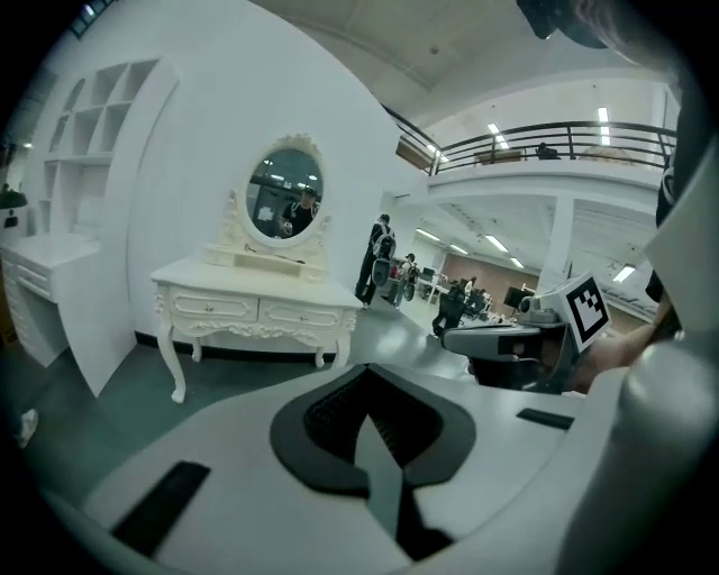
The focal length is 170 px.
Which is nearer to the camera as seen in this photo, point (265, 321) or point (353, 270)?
point (265, 321)

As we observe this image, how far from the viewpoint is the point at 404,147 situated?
108.52 inches

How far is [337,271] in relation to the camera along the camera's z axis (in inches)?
44.78

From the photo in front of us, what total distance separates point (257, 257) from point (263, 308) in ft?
1.161

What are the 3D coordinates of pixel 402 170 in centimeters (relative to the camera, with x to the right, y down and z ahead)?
(81.2, -231.0, 295.3)

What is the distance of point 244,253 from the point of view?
31.81 inches

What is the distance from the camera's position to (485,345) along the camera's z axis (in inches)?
5.43

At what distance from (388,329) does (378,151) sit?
2.220 m

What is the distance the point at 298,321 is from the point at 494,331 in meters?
0.738

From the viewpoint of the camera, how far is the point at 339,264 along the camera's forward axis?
1132 mm

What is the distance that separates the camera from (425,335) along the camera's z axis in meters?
2.703

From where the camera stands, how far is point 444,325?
9.085ft

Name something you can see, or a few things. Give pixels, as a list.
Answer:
- dark ribbed hollow (401, 422)

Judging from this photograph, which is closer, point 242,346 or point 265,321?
point 265,321

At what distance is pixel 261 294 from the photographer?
0.636 m

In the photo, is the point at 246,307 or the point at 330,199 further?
the point at 330,199

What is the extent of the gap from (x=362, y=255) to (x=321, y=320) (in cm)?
59.7

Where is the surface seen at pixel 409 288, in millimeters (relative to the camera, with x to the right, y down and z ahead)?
(1200, 59, 4193)
